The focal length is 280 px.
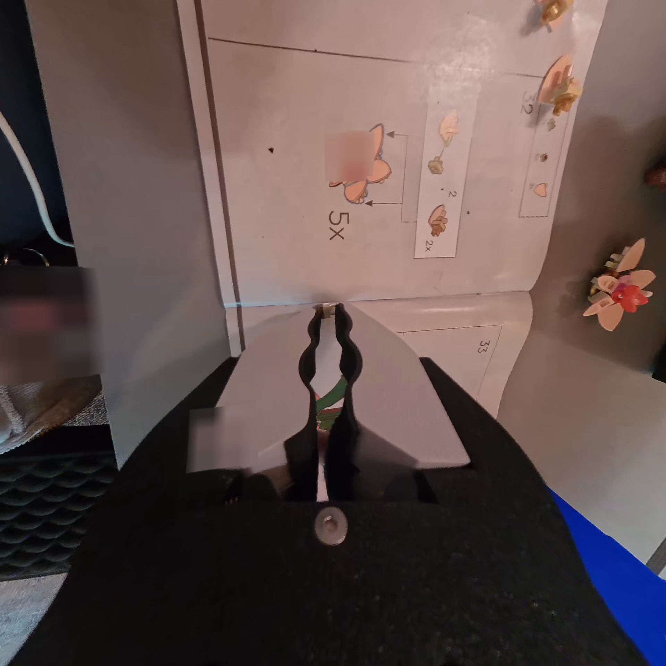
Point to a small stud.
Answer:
[326,310]

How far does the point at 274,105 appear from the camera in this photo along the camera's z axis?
0.11 metres

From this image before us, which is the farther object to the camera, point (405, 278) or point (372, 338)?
point (405, 278)

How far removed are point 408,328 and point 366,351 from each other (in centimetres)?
7.3

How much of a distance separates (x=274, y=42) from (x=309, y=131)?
0.098ft

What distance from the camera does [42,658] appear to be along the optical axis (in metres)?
0.04

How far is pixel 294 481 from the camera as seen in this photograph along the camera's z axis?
0.16 meters

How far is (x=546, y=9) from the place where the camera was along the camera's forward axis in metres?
0.12

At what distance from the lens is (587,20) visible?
124mm

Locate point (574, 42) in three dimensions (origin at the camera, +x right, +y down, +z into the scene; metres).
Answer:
(0.109, -0.131, 0.126)

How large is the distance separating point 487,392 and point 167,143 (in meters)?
0.22

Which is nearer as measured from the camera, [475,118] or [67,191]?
[67,191]

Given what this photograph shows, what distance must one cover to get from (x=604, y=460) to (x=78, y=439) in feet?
1.43

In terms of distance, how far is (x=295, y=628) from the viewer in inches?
1.53

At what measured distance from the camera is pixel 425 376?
0.09 metres

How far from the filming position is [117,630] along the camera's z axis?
0.04 metres

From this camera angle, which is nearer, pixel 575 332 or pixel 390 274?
pixel 390 274

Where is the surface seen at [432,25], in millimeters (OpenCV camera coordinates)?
(40, -124, 113)
